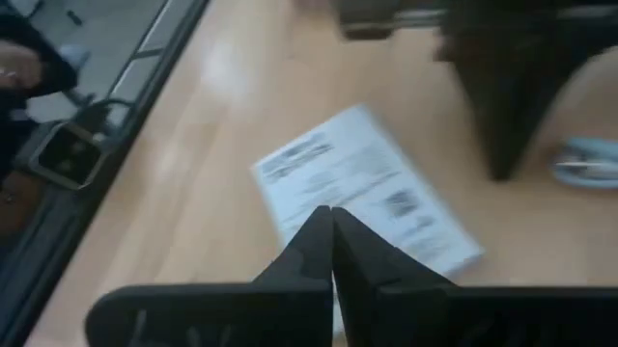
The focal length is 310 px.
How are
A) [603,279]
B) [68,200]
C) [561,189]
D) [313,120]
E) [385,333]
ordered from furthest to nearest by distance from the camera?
[68,200] → [313,120] → [561,189] → [603,279] → [385,333]

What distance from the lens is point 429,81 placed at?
0.716ft

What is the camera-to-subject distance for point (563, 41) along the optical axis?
0.453 feet

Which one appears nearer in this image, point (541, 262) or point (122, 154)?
point (541, 262)

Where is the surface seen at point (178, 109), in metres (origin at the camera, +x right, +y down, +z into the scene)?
(-0.125, -0.061, 0.299)

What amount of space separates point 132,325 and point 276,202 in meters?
0.172

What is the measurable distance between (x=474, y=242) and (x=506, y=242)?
1.4 cm

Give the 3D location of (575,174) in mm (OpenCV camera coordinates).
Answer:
(134, 1, 157)

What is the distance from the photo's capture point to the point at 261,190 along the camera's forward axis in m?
0.218

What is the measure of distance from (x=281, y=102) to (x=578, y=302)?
237 mm

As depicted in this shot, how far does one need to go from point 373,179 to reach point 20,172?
254mm

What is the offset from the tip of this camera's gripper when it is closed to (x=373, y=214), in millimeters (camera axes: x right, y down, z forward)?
(26, 5, 71)

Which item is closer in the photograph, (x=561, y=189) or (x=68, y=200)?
(x=561, y=189)

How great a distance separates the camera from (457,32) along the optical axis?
0.148 metres

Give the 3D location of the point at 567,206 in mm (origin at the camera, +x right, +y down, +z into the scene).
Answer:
(126, 17, 153)

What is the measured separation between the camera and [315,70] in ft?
0.863

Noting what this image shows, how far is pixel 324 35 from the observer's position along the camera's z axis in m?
0.283

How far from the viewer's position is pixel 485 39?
0.478ft

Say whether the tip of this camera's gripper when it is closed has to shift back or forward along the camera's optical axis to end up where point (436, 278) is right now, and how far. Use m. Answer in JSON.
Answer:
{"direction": "back", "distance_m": 0.048}

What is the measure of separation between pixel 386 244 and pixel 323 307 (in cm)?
4.3

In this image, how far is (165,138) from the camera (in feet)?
0.928

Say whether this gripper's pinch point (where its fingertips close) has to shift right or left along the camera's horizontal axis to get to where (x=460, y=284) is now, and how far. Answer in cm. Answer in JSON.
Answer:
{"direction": "right", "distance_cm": 6.2}

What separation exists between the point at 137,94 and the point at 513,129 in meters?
0.336

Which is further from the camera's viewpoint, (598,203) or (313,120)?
(313,120)

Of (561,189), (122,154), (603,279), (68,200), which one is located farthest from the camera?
(122,154)

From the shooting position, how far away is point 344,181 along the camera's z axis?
199mm

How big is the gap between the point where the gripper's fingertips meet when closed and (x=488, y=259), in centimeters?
9.1
